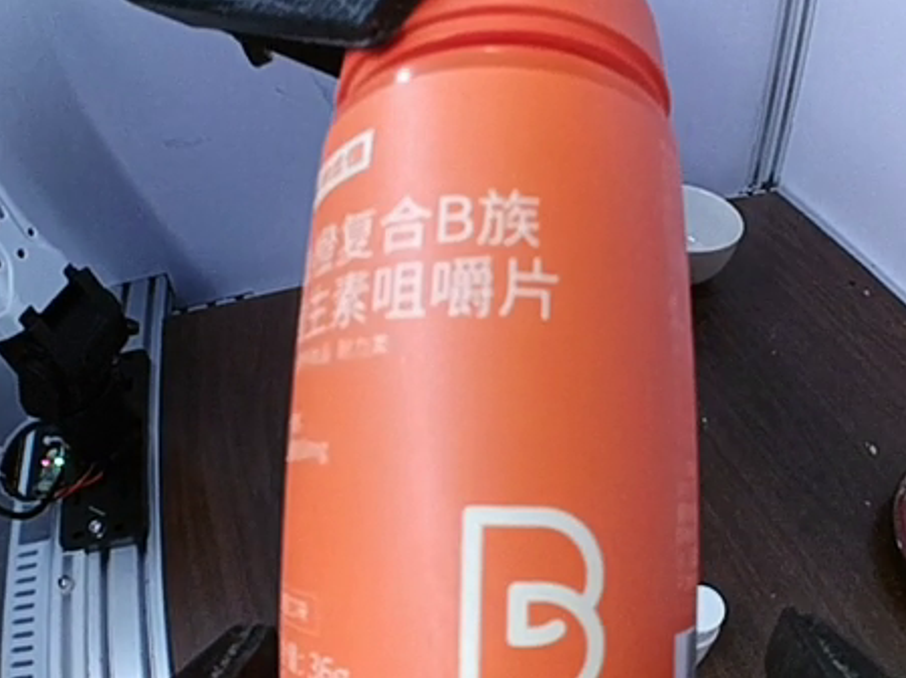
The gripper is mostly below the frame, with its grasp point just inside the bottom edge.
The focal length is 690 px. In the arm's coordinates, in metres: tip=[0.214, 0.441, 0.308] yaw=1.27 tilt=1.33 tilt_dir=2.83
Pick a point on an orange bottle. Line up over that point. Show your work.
Orange bottle: at (491, 553)
Where the gripper would land: (527, 664)
Error right in the picture ~ -0.005 m
Error up in the picture ~ -0.007 m, after correcting for the viewing angle (in raw pixels, the point is above the landing spot)
Picture right, in the arm's axes = (cos(yaw), sin(yaw)) = (cos(1.27), sin(1.27)) = (0.296, 0.955)
Picture up, in the arm's axes = (-sin(yaw), cos(yaw)) = (-0.955, 0.296)
Move = error right * picture right + error up * picture up = -0.005 * (0.296, 0.955) + (-0.007) * (-0.955, 0.296) = (0.005, -0.007) m
Goal = tip + move = (0.214, 0.441) + (0.005, -0.007) = (0.219, 0.434) m
Length of the move = sqrt(0.005**2 + (-0.007)**2) = 0.009 m
Lined up before moving (within 0.02 m)? 0.009 < 0.02, so yes
